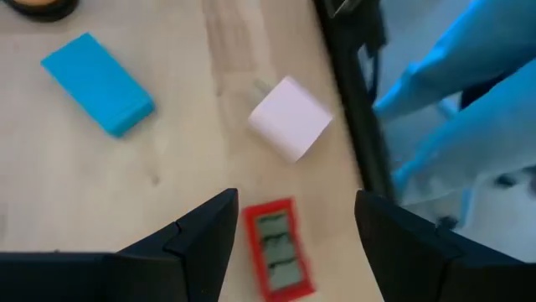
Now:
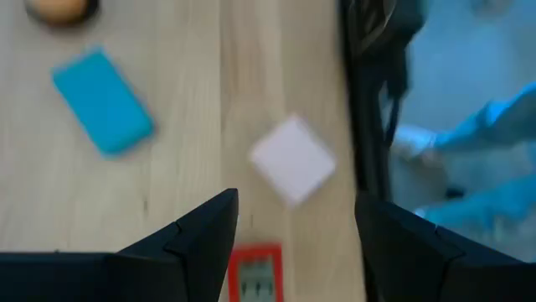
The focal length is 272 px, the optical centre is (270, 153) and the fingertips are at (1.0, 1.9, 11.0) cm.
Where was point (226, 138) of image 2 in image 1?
[224, 109]
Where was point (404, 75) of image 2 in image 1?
[379, 31]
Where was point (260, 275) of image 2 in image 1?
[278, 227]
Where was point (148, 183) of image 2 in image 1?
[156, 159]
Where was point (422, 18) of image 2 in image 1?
out of view
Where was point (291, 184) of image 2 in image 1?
[292, 143]
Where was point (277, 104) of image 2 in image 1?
[268, 70]
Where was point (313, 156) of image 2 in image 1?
[310, 114]
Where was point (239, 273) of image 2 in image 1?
[258, 227]
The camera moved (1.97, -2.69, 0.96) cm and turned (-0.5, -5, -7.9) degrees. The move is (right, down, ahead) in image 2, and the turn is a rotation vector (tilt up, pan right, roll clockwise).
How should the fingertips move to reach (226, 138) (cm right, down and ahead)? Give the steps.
Match in image 1: (224, 109)
Lens distortion: small
Corrected for the turn = (224, 109) rotated by (0.5, 5, 7.9) degrees = (255, 103)
Parallax in y = 103 - 138 = -35 px
Pixels from centre = 103 - 153 = -50 px
Depth = (focal length × move down - pixels from centre × move ahead) / parallax = (272 × (-2.69) - (-50) × 0.96) / (-35) = (-731.68 - (-48)) / (-35) = -683.68 / (-35) = 19.5 cm
Right of the camera = (x - centre x) × depth / focal length = (226 - 270) × 19.5 / 272 = -3.2 cm
Down from the camera = (y - centre y) × depth / focal length = (138 - 153) × 19.5 / 272 = -1.1 cm
Offset = (right, down, depth) - fingertips = (-3.2, -1.1, 19.5) - (1.0, 1.9, 11.0) = (-4.2, -3.0, 8.5) cm
Would closing now pinch that exact spot? no
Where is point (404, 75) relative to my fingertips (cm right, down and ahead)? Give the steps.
Match in image 1: (379, 31)
Lens distortion: small
Corrected for the turn = (379, 31) rotated by (0.5, 5, 7.9) degrees = (425, 41)
Parallax in y = 41 - 75 = -34 px
Pixels from centre = 41 - 153 = -112 px
Depth = (focal length × move down - pixels from centre × move ahead) / parallax = (272 × (-2.69) - (-112) × 0.96) / (-34) = (-731.68 - (-107.52)) / (-34) = -624.16 / (-34) = 18.4 cm
Right of the camera ≈ 9.2 cm
Down from the camera ≈ -5.4 cm
Offset = (right, down, depth) - fingertips = (9.2, -5.4, 18.4) - (1.0, 1.9, 11.0) = (8.2, -7.3, 7.4) cm
Would closing now pinch that exact spot? no
